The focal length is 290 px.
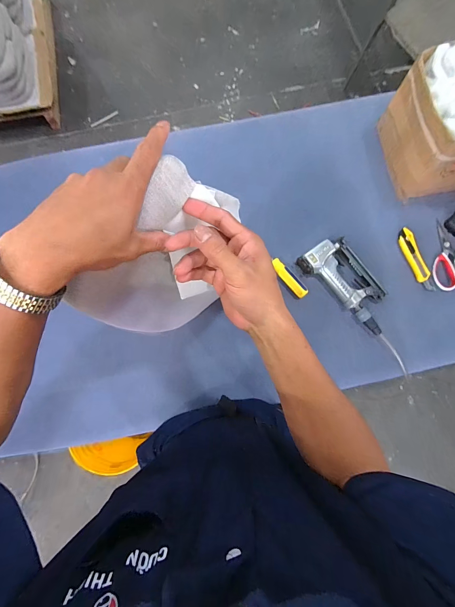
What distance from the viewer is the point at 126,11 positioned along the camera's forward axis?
6.266ft

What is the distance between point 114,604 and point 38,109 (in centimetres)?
211.9

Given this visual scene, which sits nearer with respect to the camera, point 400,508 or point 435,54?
point 400,508

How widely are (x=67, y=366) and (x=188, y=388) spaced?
295mm

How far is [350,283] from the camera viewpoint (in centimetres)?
70.7

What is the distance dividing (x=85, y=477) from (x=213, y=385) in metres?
0.966

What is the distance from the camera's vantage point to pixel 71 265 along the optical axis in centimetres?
22.0

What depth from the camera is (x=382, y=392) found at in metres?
1.366

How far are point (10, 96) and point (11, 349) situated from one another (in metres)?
2.010

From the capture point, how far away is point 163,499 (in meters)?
0.273

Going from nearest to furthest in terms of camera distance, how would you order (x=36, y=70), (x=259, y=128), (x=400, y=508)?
(x=400, y=508) → (x=259, y=128) → (x=36, y=70)

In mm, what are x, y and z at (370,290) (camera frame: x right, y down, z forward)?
(346, -32, 691)

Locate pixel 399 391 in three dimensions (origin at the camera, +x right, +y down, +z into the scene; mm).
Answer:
(825, 422, 1367)

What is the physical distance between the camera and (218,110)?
1690 millimetres

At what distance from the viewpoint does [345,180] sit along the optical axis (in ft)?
2.589

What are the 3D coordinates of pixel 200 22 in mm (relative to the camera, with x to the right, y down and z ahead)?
(-177, -1847, 1873)

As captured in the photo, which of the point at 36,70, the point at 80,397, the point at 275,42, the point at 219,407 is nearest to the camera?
the point at 219,407

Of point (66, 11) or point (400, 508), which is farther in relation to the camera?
point (66, 11)

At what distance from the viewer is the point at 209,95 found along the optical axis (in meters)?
1.722

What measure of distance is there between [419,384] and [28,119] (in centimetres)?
249.7

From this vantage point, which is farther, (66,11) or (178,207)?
(66,11)

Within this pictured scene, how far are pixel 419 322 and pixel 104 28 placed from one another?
2538 millimetres

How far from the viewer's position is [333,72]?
70.89 inches
